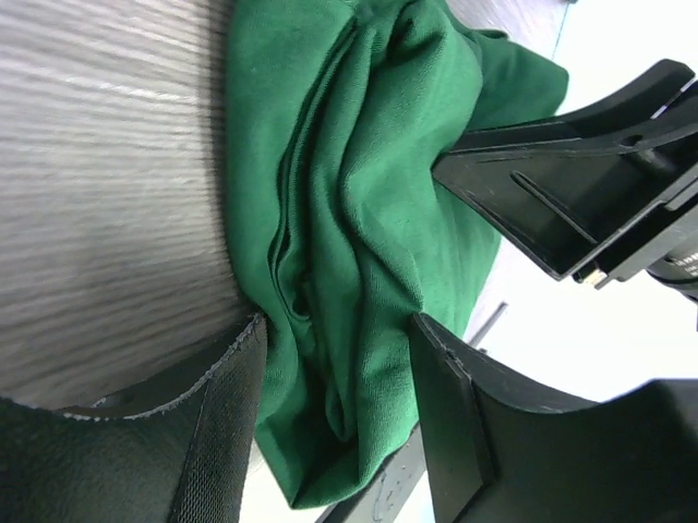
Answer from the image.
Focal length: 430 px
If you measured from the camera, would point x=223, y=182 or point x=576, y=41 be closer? Point x=223, y=182
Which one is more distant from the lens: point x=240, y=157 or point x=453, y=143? Point x=453, y=143
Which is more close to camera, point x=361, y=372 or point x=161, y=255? Point x=161, y=255
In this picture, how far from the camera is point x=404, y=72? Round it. 14 cm
